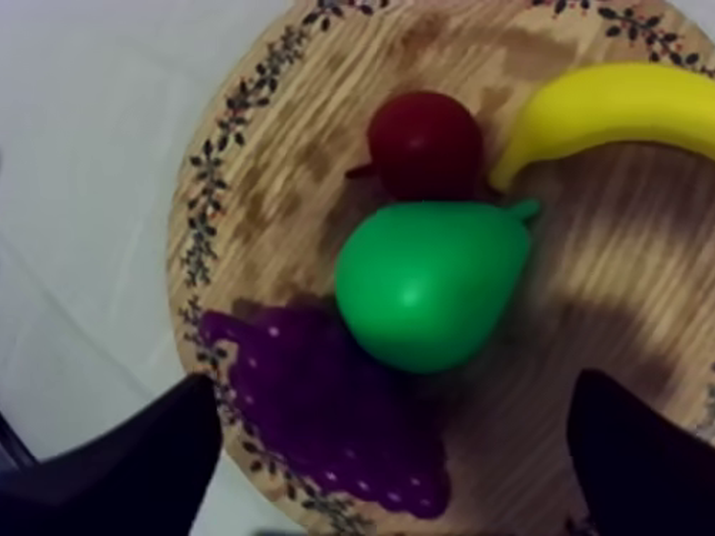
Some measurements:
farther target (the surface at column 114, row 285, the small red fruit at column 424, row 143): the surface at column 114, row 285
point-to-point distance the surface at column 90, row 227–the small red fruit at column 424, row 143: 23.7cm
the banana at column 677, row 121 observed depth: 18.6cm
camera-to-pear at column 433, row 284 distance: 19.8cm
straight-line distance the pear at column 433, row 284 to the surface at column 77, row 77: 31.5cm
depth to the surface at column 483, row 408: 23.7cm
